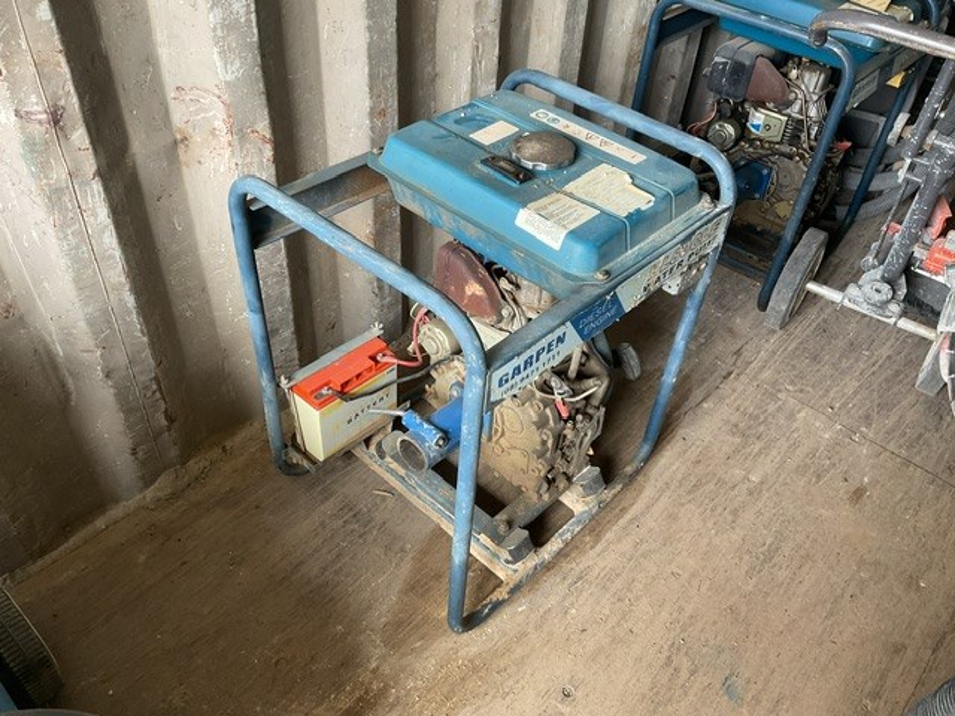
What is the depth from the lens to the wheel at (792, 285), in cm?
189.0
